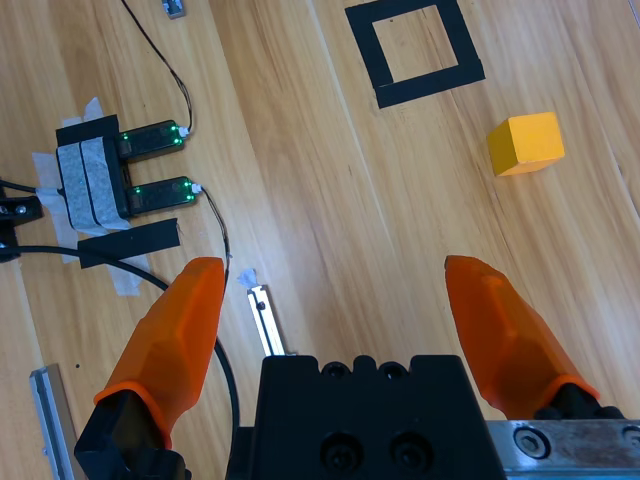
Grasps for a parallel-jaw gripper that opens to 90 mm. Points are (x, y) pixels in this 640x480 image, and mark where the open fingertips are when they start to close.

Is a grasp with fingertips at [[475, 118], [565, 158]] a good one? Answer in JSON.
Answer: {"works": true}

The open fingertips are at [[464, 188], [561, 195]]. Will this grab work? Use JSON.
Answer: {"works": false, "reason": "slips"}

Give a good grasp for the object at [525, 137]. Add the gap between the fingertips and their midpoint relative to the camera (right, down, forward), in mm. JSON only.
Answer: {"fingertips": [[497, 192], [533, 108]], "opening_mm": 83, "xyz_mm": [170, -86, 338]}

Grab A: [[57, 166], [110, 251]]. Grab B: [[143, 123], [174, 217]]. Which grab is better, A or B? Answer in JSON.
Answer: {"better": "B", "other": "slips"}

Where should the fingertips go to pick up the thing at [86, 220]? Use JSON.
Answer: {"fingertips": [[122, 127], [146, 224]]}

